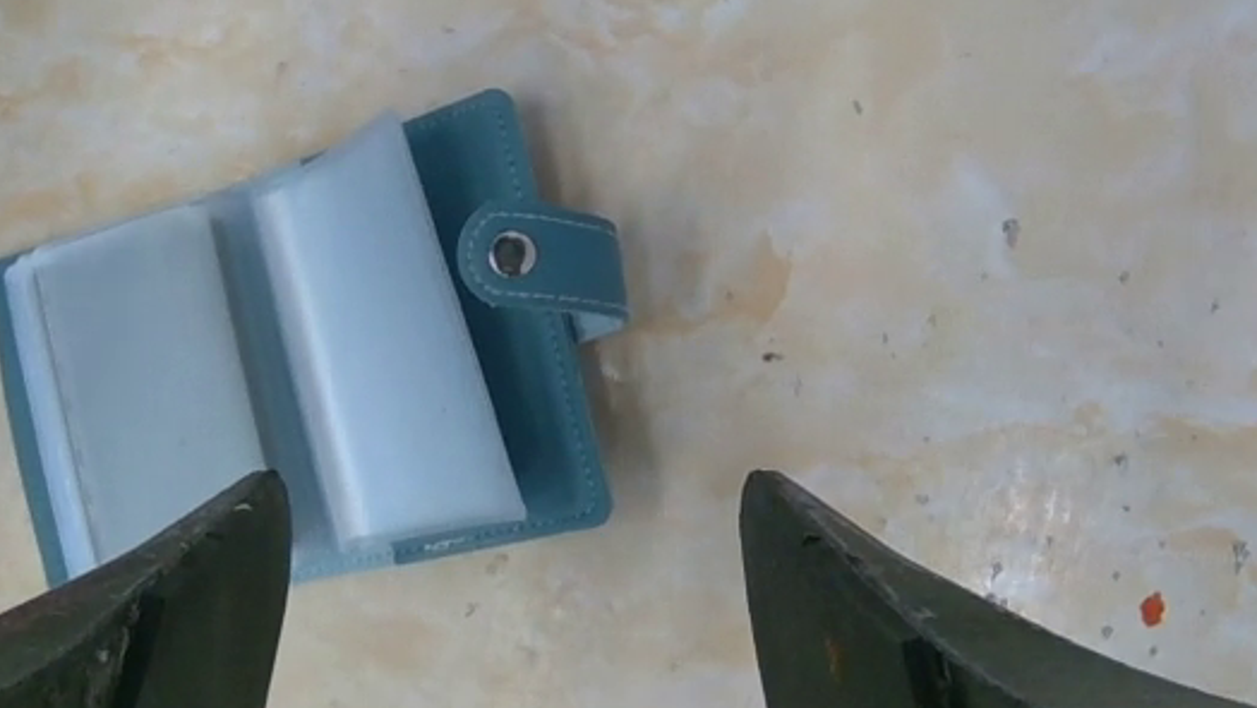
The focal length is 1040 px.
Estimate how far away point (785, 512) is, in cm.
12.4
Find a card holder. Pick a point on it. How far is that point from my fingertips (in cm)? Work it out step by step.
Where the fingertips would meet: pixel (515, 491), depth ≈ 14.9 cm
Card holder: pixel (320, 327), depth ≈ 25.2 cm
Ahead = object depth - fingertip depth = 25.2 - 14.9 = 10.3 cm
Right of the fingertips ≈ -5.0 cm
Down from the fingertips ≈ -2.5 cm
Total distance = √(ahead² + right² + down²) = √(10.3² + (-5.0)² + (-2.5)²) = 11.7 cm
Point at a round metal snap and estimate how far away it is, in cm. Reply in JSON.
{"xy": [509, 258], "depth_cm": 21.6}
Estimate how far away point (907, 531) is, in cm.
23.7
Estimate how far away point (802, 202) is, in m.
0.243
